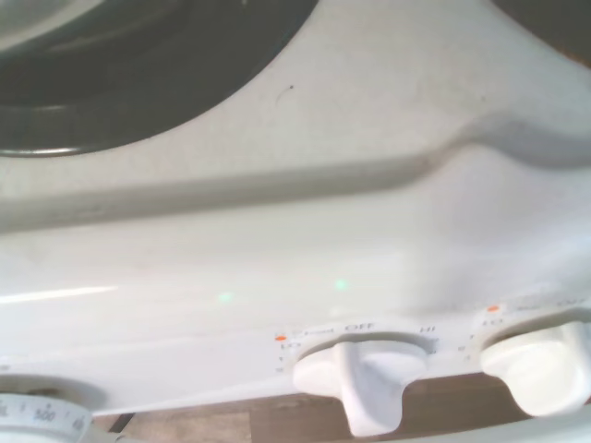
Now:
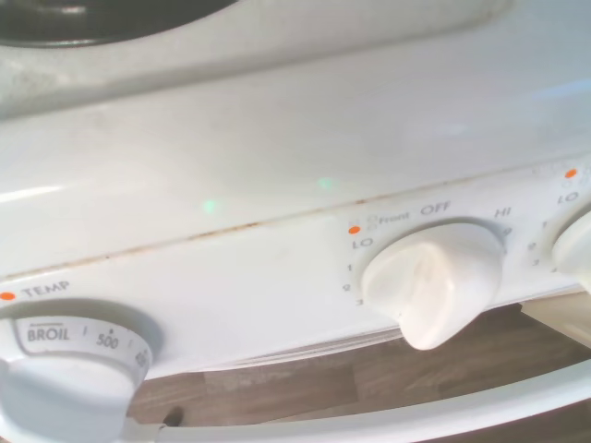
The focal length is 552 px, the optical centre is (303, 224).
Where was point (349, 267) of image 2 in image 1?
[280, 358]
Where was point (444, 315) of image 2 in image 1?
[359, 421]
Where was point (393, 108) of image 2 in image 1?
[314, 258]
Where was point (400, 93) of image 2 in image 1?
[321, 245]
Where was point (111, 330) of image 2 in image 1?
[48, 405]
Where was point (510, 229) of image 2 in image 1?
[437, 338]
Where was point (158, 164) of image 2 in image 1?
[85, 292]
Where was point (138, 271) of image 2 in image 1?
[73, 360]
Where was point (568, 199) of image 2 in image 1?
[493, 323]
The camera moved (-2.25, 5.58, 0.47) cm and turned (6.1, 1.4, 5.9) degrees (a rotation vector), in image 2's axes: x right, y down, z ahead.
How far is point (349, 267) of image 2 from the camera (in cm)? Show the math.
In image 1: (280, 358)
Lens distortion: small
Without the rotation = (280, 358) rotated by (-6.1, -1.4, -5.9) degrees = (283, 425)
Disparity in y = 425 − 267 = 158 px
Pixels from centre = 425 − 224 = 201 px
Depth = (focal length × move down − pixels from centre × move ahead) / disparity = (552 × 5.58 − 201 × 0.47) / 158 = (3080.16 − 94.47) / 158 = 2985.69 / 158 = 18.9 cm
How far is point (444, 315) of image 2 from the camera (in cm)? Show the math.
In image 1: (359, 421)
Lens distortion: small
Without the rotation = (359, 421) rotated by (-6.1, -1.4, -5.9) degrees = (371, 483)
Disparity in y = 483 − 315 = 168 px
Pixels from centre = 483 − 224 = 259 px
Depth = (focal length × move down − pixels from centre × move ahead) / disparity = (552 × 5.58 − 259 × 0.47) / 168 = (3080.16 − 121.73) / 168 = 2958.43 / 168 = 17.6 cm
